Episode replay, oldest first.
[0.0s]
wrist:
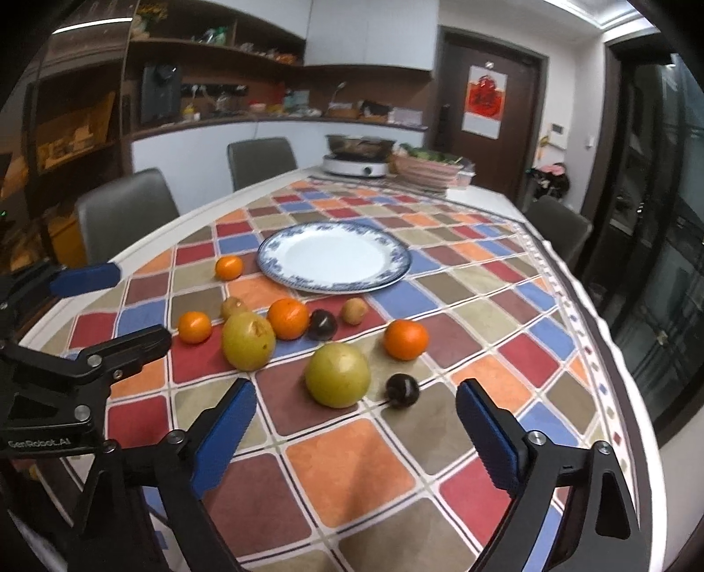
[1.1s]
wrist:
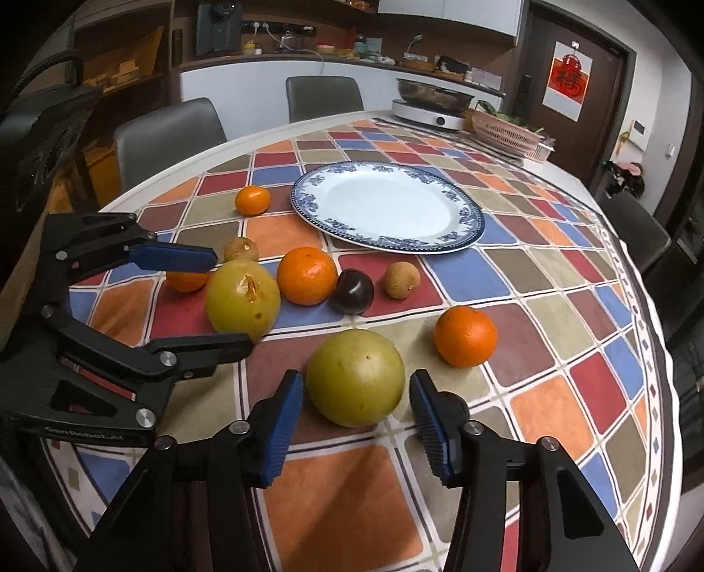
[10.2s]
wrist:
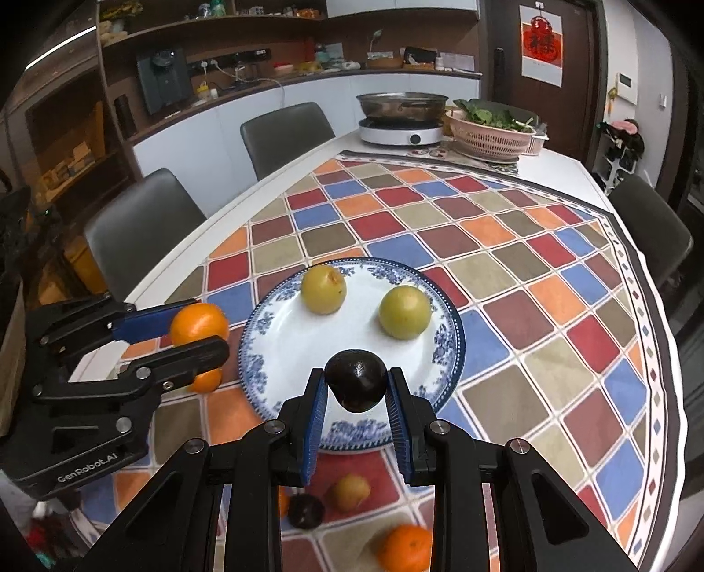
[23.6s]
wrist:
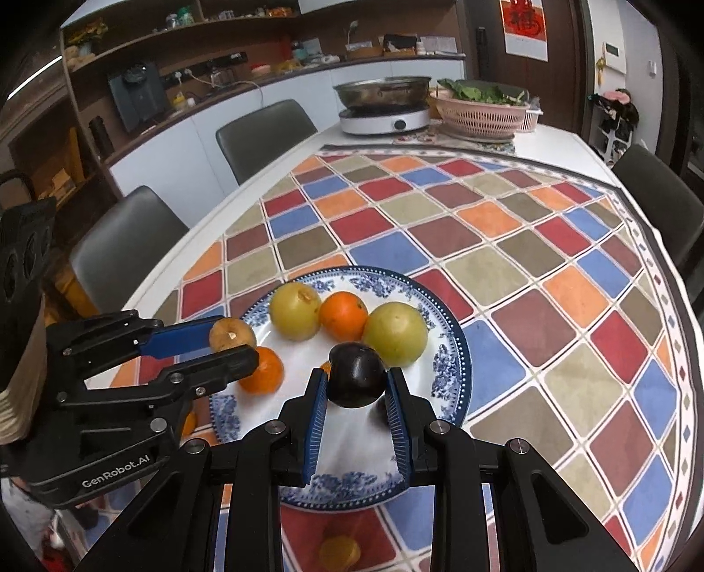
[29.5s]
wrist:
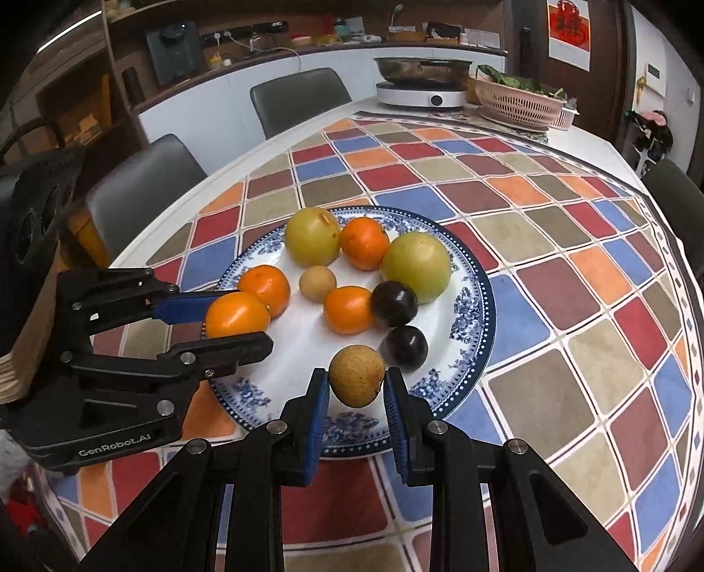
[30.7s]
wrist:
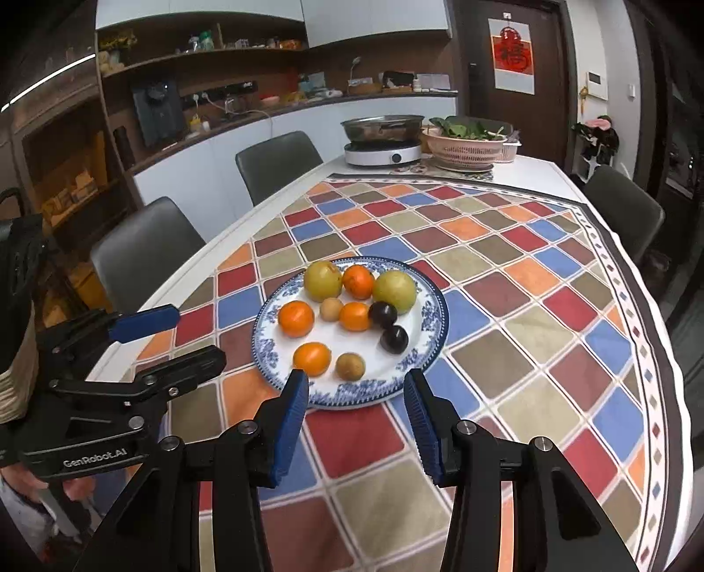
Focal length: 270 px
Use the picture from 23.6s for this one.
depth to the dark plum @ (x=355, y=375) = 11 centimeters.
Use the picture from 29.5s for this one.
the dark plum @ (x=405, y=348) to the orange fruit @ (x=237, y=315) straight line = 9 centimeters.
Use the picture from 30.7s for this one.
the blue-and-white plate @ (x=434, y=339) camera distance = 26 centimeters.
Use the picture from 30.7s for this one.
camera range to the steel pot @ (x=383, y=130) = 64 centimeters.
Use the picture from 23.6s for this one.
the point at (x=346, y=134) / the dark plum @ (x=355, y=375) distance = 73 centimeters.
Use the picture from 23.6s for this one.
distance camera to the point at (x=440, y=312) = 22 centimeters.
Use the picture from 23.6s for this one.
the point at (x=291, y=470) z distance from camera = 7 centimeters.
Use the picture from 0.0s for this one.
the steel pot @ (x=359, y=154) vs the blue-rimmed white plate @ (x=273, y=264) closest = The blue-rimmed white plate.
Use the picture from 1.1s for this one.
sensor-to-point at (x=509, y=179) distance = 46 centimeters.
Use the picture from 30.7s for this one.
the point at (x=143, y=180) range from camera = 68 centimeters.
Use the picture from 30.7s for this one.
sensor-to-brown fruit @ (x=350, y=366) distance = 24 centimeters.
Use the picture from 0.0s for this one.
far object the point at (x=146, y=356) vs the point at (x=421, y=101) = The point at (x=421, y=101).
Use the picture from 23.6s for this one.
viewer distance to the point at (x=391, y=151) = 51 centimeters.
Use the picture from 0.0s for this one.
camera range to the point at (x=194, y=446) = 6 centimeters.
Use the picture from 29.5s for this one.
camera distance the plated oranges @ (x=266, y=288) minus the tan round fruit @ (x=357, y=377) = 7 centimeters.
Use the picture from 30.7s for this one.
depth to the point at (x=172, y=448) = 6 centimeters.
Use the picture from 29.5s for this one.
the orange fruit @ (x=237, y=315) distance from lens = 13 centimeters.
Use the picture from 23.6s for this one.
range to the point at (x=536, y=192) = 34 centimeters.
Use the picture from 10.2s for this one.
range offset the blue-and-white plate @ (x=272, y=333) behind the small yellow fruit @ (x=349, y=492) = 12 centimeters.
